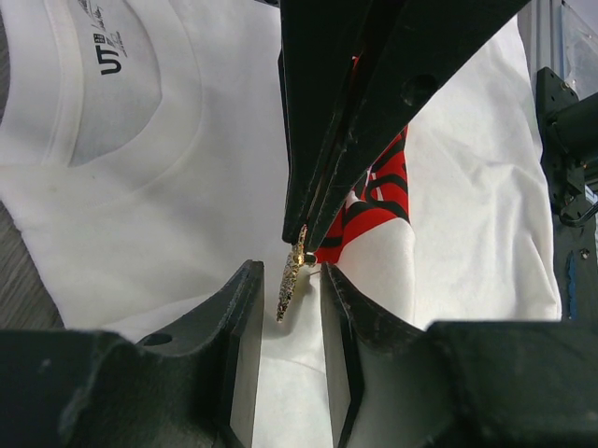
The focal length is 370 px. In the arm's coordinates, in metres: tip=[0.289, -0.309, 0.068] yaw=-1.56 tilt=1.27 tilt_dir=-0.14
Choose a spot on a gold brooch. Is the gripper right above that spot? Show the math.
Gold brooch: at (297, 257)
Where the gripper would land: (291, 271)
Error right in the image ≈ 0.000 m
Error up in the image ≈ 0.005 m
Image right, in the arm's axes = (cos(yaw), sin(yaw)) = (cos(-1.56), sin(-1.56)) = (0.011, -1.000)
Image up, in the arm's axes = (-sin(yaw), cos(yaw)) = (1.000, 0.011)
Move = error right · image right + error up · image up = 0.000 · (0.011, -1.000) + 0.005 · (1.000, 0.011) = (0.005, 0.000) m
Target = tip + move = (0.289, -0.309) + (0.005, 0.000) = (0.294, -0.309) m
Length of the move = √(0.005² + 0.000²) = 0.005 m
Lined up (within 0.02 m)? 0.005 < 0.02, so yes
